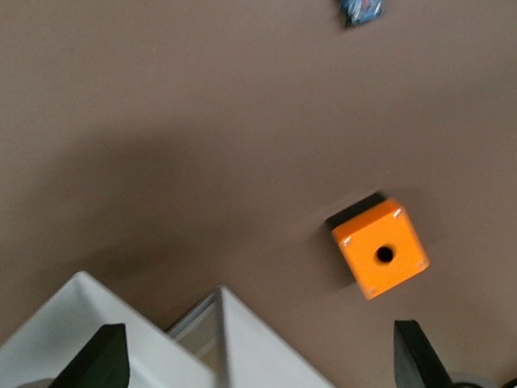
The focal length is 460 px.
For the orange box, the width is 76 mm.
